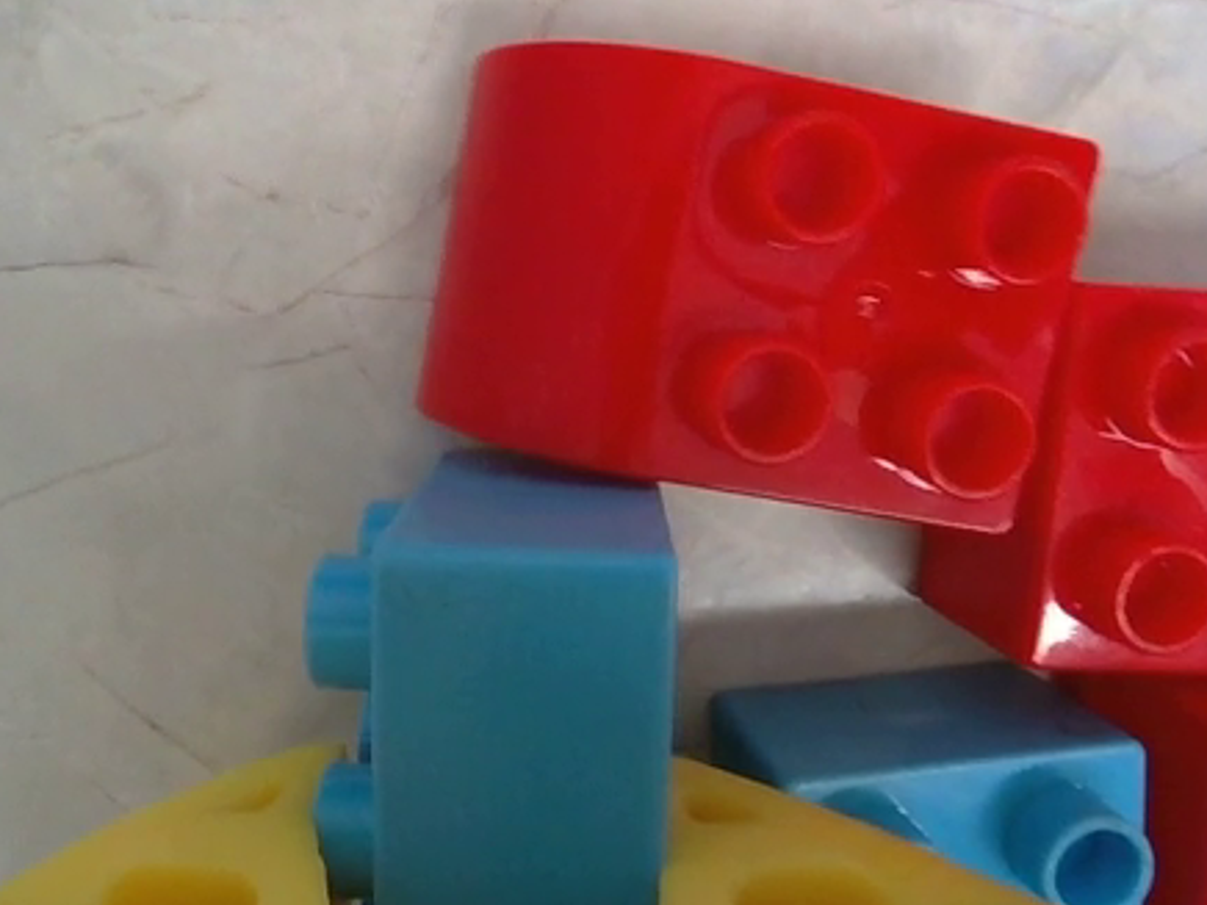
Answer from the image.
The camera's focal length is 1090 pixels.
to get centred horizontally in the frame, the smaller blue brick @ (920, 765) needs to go left.
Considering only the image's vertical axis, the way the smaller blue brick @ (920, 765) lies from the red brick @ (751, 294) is down.
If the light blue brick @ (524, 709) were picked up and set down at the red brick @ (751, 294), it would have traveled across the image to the right.
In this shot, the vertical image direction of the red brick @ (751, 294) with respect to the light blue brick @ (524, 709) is up.
